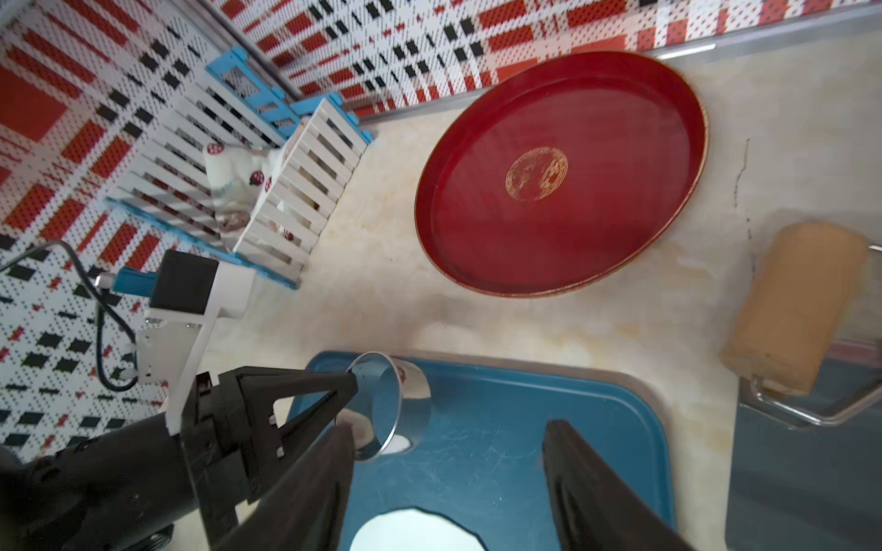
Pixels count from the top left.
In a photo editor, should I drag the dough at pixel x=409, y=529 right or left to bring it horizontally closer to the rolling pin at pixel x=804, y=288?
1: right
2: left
1
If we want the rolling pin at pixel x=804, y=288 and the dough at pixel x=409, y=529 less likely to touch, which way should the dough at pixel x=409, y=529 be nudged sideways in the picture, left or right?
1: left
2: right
1
